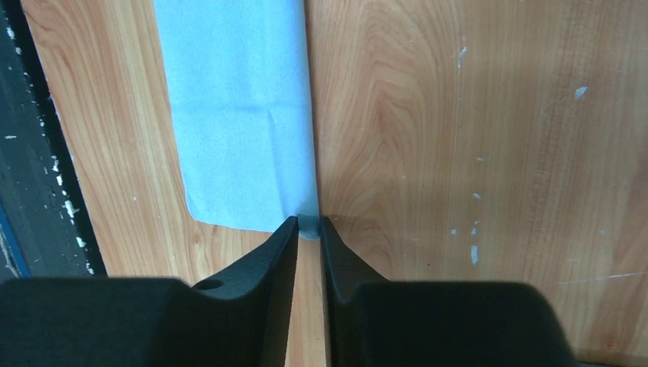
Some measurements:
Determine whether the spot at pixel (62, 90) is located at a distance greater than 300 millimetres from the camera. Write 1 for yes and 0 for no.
0
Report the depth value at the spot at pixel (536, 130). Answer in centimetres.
Roughly 11 centimetres.
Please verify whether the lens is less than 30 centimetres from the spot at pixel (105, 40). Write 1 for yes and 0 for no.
1
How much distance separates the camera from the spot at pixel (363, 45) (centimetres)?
Close to 12 centimetres.
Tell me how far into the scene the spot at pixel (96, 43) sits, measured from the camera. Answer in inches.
It's roughly 6 inches from the lens.
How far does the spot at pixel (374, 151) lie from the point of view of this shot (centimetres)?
About 13 centimetres.
